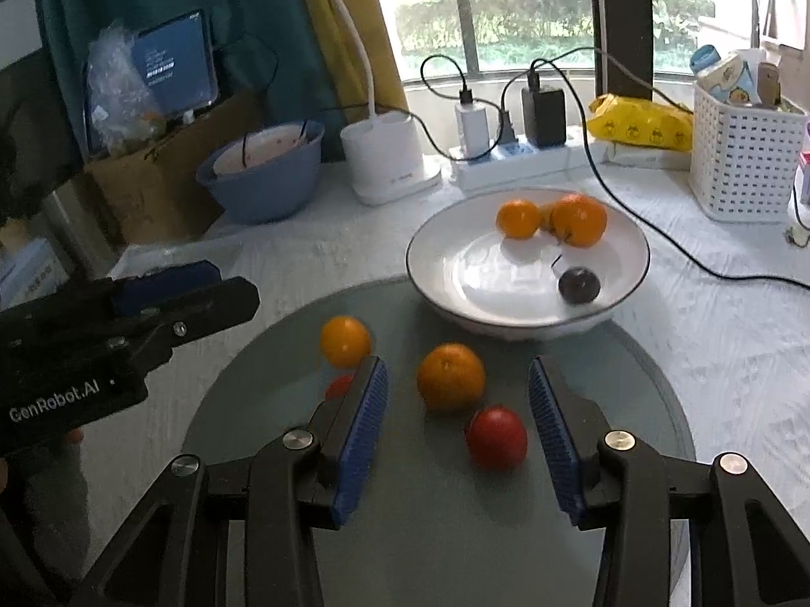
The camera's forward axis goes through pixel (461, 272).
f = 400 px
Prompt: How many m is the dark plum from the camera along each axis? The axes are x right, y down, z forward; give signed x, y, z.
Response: (0.076, 0.014, 0.242)

